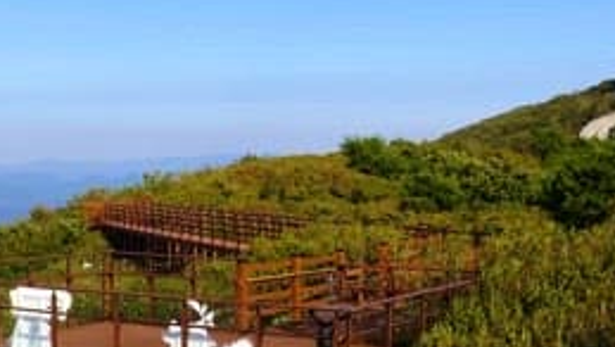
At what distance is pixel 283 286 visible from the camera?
58.4 feet

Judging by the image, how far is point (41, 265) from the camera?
27.9 meters

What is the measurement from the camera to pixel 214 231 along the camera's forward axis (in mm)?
26721

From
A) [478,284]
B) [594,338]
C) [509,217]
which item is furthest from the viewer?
[509,217]

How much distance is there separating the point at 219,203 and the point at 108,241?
3.59 m

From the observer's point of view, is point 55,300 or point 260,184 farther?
point 260,184

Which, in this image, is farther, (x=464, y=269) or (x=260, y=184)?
(x=260, y=184)

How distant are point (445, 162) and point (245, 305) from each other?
77.2ft

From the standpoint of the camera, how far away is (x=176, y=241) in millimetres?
27285

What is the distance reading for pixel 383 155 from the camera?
38704 millimetres

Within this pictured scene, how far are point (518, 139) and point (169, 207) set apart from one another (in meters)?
26.1

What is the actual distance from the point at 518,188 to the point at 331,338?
21962 millimetres

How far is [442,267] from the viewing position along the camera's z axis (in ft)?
50.0

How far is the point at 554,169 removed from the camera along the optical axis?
111ft

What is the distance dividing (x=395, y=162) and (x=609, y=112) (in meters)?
23.7

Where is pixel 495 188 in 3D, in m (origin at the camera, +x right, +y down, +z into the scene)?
(4.45, 0.37, 32.01)

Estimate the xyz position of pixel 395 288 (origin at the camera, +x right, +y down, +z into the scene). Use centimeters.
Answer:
(103, 135, 1575)

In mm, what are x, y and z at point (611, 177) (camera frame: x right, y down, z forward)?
(6224, 73, 27681)

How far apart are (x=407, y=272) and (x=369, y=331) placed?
10.7ft

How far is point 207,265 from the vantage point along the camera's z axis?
20.5m

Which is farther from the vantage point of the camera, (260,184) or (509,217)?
(260,184)

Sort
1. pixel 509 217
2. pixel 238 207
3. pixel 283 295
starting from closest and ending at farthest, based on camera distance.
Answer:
pixel 283 295 < pixel 509 217 < pixel 238 207

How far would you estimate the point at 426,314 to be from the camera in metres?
12.5
